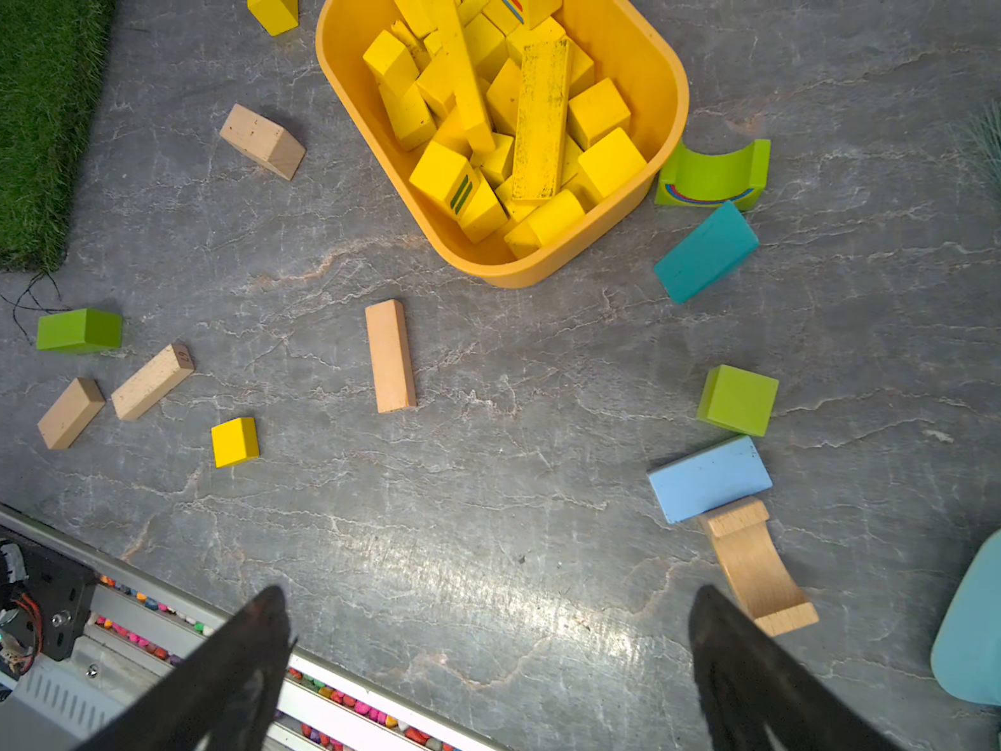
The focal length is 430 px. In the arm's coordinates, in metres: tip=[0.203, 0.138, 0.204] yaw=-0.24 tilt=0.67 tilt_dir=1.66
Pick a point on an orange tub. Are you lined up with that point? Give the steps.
Orange tub: pixel (631, 54)
Where the gripper would land if lowered straight down: (559, 505)
Gap right in the picture ~ 0.052 m
Gap up in the picture ~ 0.251 m
Picture right, in the arm's axes = (cos(yaw), sin(yaw)) = (cos(-0.24), sin(-0.24)) = (0.971, -0.238)
Picture up, in the arm's axes = (-sin(yaw), cos(yaw)) = (0.238, 0.971)
Move = gap right * picture right + gap up * picture up = 0.052 * (0.971, -0.238) + 0.251 * (0.238, 0.971) = (0.110, 0.231) m
Goal = tip + move = (0.203, 0.138) + (0.110, 0.231) = (0.313, 0.369) m
Distance to move = sqrt(0.110**2 + 0.231**2) = 0.256 m
Lined up (within 0.02 m)? 0.256 >= 0.02, so no
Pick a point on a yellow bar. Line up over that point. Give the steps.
Yellow bar: pixel (546, 56)
Where the gripper would land if lowered straight down: (559, 505)
Gap right in the picture ~ 0.000 m
Gap up in the picture ~ 0.268 m
Picture right, in the arm's axes = (cos(yaw), sin(yaw)) = (cos(-0.24), sin(-0.24)) = (0.971, -0.238)
Picture up, in the arm's axes = (-sin(yaw), cos(yaw)) = (0.238, 0.971)
Move = gap right * picture right + gap up * picture up = 0.000 * (0.971, -0.238) + 0.268 * (0.238, 0.971) = (0.064, 0.260) m
Goal = tip + move = (0.203, 0.138) + (0.064, 0.260) = (0.267, 0.398) m
Distance to move = sqrt(0.064**2 + 0.260**2) = 0.268 m
Already lined up (within 0.02 m)? 0.268 >= 0.02, so no
